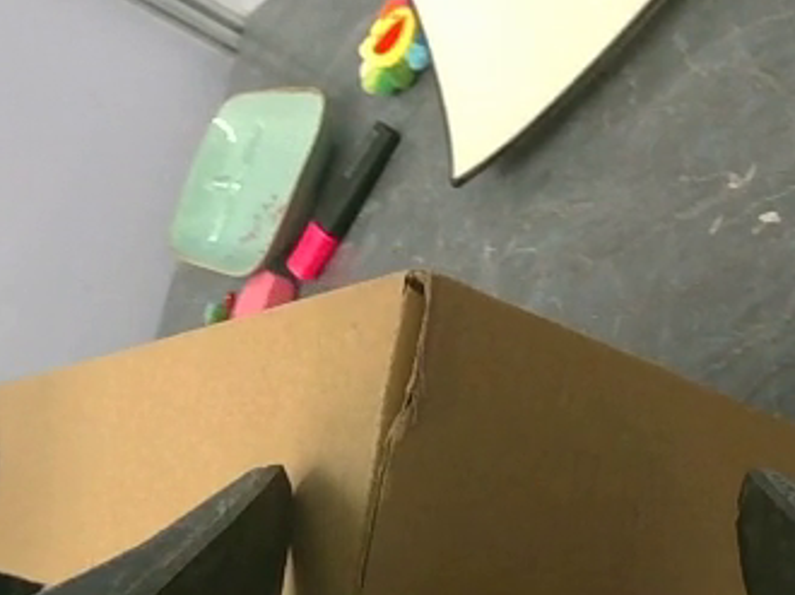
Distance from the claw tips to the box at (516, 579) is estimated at 14 millimeters.
